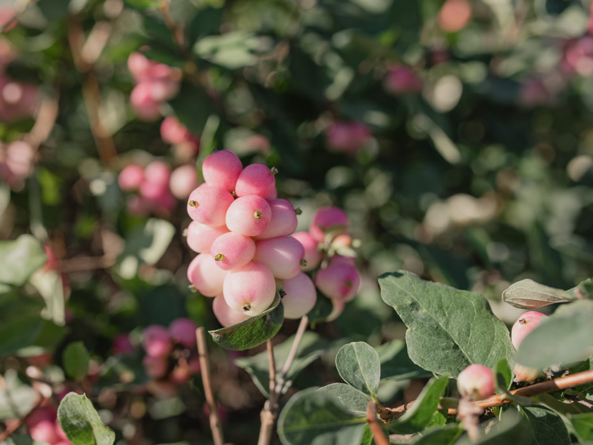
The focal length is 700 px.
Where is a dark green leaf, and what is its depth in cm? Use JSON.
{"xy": [446, 324], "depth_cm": 14.1}
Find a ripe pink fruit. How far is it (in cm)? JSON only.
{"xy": [249, 289], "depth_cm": 13.1}
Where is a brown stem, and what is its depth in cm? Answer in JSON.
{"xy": [209, 397], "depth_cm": 16.5}
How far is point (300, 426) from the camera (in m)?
0.117
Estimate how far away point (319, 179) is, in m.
0.237
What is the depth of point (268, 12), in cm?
25.2
